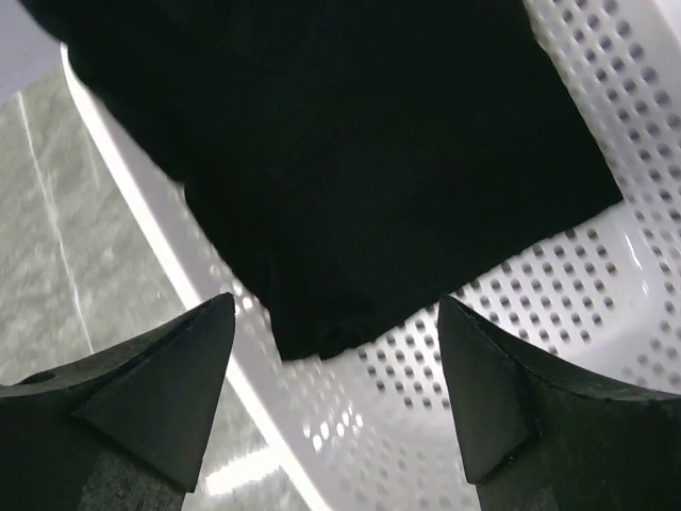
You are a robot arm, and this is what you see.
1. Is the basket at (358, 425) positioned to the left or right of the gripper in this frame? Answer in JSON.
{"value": "right"}
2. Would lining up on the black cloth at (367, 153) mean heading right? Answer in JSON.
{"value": true}
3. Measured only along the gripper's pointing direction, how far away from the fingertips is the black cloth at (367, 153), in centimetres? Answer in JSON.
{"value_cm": 12.0}
